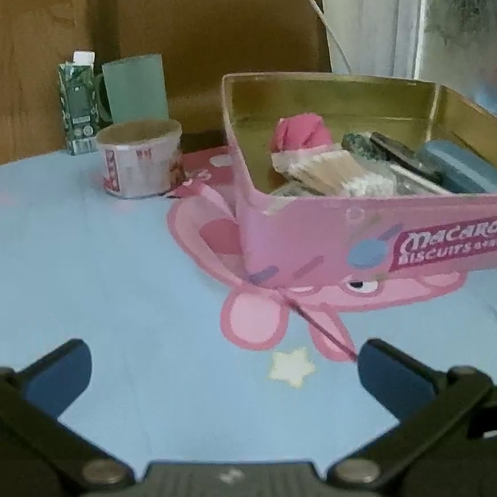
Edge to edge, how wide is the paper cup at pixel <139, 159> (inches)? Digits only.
2.8

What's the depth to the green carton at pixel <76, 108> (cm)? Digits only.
48.2

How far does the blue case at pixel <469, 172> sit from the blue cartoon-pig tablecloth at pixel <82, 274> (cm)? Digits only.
34.7

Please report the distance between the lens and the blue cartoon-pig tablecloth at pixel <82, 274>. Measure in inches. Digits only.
11.5

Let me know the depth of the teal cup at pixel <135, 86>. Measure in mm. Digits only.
496

